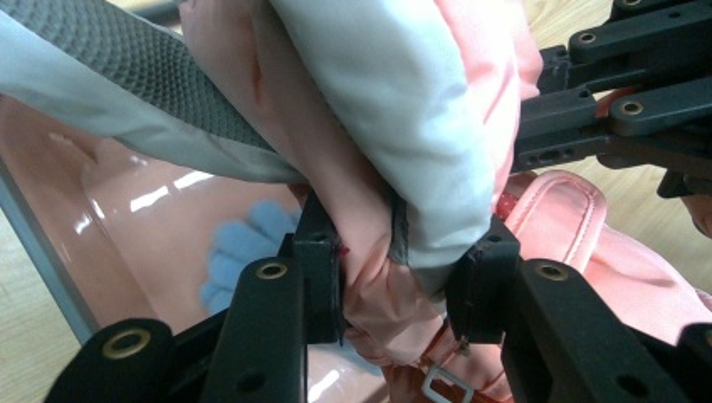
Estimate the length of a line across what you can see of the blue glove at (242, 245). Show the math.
Real size ≈ 7.0 cm
Edge pixels: (200, 292), (279, 205)
Size in the image = √((279 − 200)² + (292 − 205)²) = 118 px
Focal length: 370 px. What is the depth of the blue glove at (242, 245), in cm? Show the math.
Depth = focal length × real size / size in the image = 370 × 7.0 / 118 = 21.9 cm
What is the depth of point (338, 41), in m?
0.06
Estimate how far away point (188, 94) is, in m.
0.08
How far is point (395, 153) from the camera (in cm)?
6.6
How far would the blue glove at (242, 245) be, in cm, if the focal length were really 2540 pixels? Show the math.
Depth = focal length × real size / size in the image = 2540 × 7.0 / 118 = 150.7 cm
